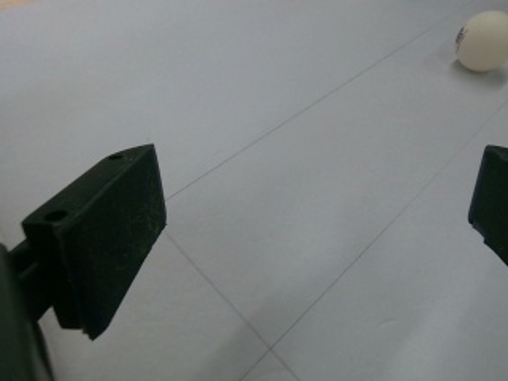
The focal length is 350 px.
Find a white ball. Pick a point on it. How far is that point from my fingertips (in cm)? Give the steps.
Where the fingertips would meet: at (310, 175), depth ≈ 10.8 cm
White ball: at (488, 38), depth ≈ 23.2 cm
Forward = object depth − fingertip depth = 23.2 − 10.8 = 12.4 cm
Right of the fingertips ≈ 12.7 cm
Down from the fingertips ≈ -9.8 cm
Straight-line distance = √(forward² + right² + down²) = √(12.4² + 12.7² + (-9.8)²) = 20.3 cm
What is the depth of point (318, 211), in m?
0.17
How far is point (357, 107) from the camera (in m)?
0.23
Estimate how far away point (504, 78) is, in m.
0.25
